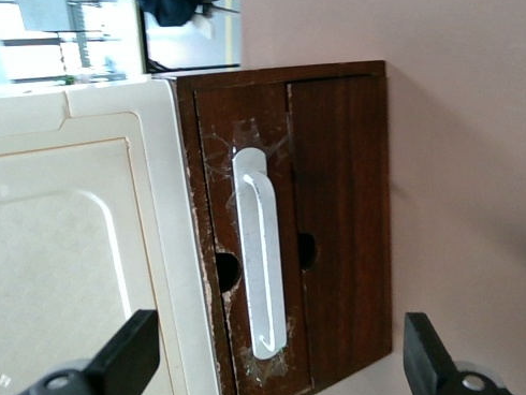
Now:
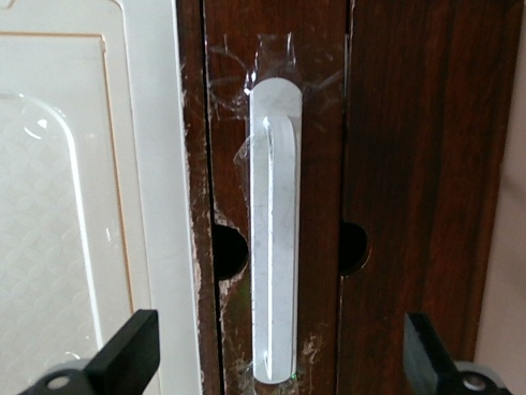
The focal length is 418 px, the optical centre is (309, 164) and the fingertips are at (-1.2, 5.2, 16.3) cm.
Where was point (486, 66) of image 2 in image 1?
[371, 118]
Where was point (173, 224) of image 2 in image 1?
[186, 260]
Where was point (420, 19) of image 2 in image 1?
[330, 96]
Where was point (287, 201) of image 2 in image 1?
[272, 226]
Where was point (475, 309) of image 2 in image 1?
[387, 273]
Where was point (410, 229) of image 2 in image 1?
[341, 229]
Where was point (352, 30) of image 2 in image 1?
[291, 110]
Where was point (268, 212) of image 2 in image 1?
[261, 236]
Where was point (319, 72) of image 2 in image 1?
[273, 139]
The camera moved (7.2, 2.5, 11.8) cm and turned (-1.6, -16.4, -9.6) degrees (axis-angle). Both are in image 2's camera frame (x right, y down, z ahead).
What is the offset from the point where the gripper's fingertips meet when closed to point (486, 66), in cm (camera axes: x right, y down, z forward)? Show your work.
Same point in image 1: (371, 118)
Lens distortion: small
Without the rotation = (371, 118) rotated by (1.6, 16.4, 9.6) degrees = (511, 124)
Parallax in y = 124 − 66 = 58 px
Pixels from centre = 124 − 164 = -40 px
Depth = (focal length × move down − pixels from centre × move ahead) / parallax = (418 × 2.5 − (-40) × 11.8) / 58 = (1045 − (-472)) / 58 = 1517 / 58 = 26.2 cm
Right of the camera = (x − centre x) × depth / focal length = (486 − 309) × 26.2 / 418 = 11.1 cm
Down from the camera = (y − centre y) × depth / focal length = (66 − 164) × 26.2 / 418 = -6.1 cm
From the fingertips = (right, down, depth) − fingertips = (11.1, -6.1, 26.2) − (-1.2, 5.2, 16.3) = (12.3, -11.3, 9.9) cm
Would the fingertips close on that exact spot? no
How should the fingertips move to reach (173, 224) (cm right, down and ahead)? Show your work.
Same point in image 1: (186, 260)
Lens distortion: small
Without the rotation = (186, 260) rotated by (1.6, 16.4, 9.6) degrees = (296, 233)
Parallax in x = 296 − 173 = 123 px
Pixels from centre = 296 − 309 = -13 px
Depth = (focal length × move right − pixels from centre × move ahead) / parallax = (418 × 7.2 − (-13) × 11.8) / 123 = (3009.6 − (-153.4)) / 123 = 3163 / 123 = 25.7 cm
Right of the camera = (x − centre x) × depth / focal length = (173 − 309) × 25.7 / 418 = -8.4 cm
Down from the camera = (y − centre y) × depth / focal length = (224 − 164) × 25.7 / 418 = 3.7 cm
From the fingertips = (right, down, depth) − fingertips = (-8.4, 3.7, 25.7) − (-1.2, 5.2, 16.3) = (-7.2, -1.5, 9.4) cm
Would the fingertips close on that exact spot? no
